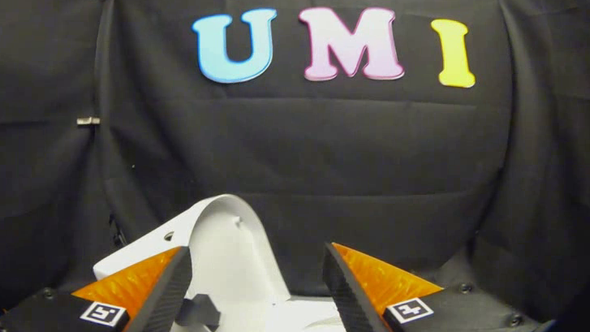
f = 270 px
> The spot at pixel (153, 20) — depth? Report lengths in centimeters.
That's 86.9 centimetres.
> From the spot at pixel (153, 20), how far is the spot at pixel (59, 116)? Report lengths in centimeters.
I'd say 62.3 centimetres.
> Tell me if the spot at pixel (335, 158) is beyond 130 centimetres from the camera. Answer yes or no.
no
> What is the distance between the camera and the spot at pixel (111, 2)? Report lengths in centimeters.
About 87.5 centimetres.
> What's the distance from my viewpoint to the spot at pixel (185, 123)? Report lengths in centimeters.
87.6 centimetres or so.
